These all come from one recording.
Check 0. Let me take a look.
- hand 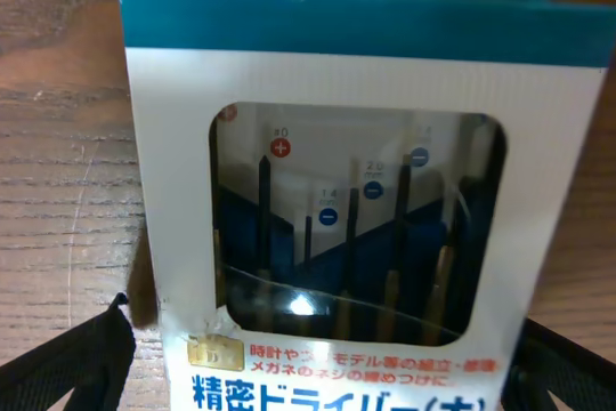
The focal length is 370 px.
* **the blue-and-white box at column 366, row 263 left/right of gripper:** Right.
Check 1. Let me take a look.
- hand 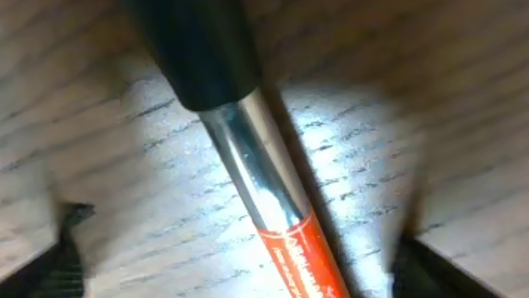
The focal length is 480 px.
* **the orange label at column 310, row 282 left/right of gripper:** Right.
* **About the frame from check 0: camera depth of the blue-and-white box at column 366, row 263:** 3.1 in.
